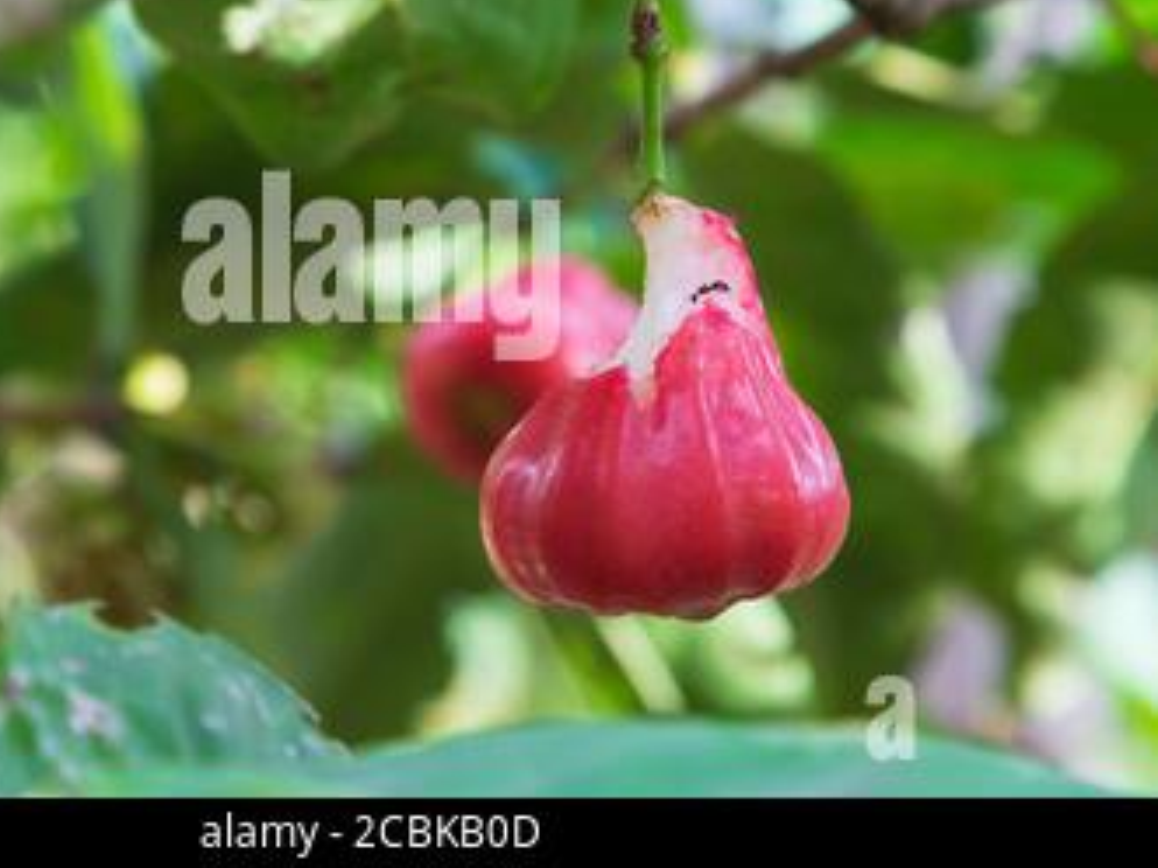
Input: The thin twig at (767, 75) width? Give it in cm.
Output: 0.4 centimeters
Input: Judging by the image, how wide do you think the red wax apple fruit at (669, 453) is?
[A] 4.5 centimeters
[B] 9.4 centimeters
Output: A
